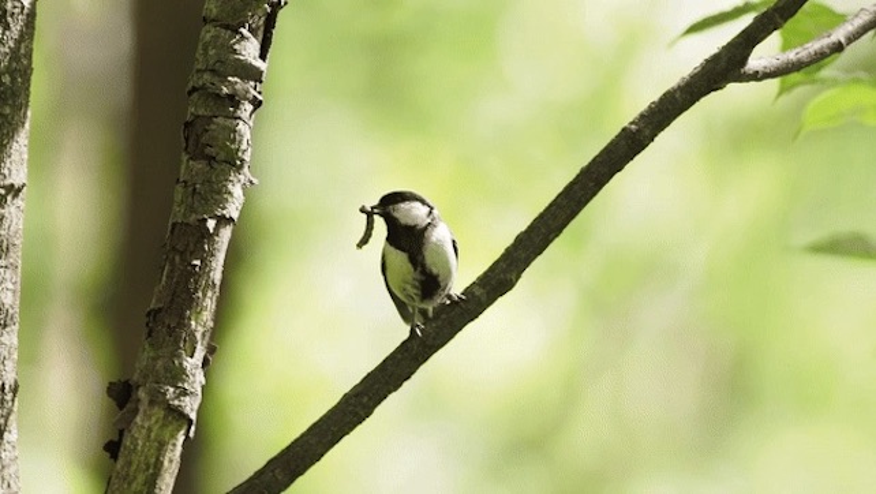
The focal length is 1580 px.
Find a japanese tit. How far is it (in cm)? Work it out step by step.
Pixel: (416, 255)
Opposite edges: (404, 191), (420, 335)
Size in pixels = sqrt((420 - 404)^2 + (335 - 191)^2) = 145 px
Physical size: about 10.5 cm
Depth = focal length * physical size / size in pixels = 1580 * 10.5 / 145 = 114.4 cm
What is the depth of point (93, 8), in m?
1.600
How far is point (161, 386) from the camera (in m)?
0.912
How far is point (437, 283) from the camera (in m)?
1.142
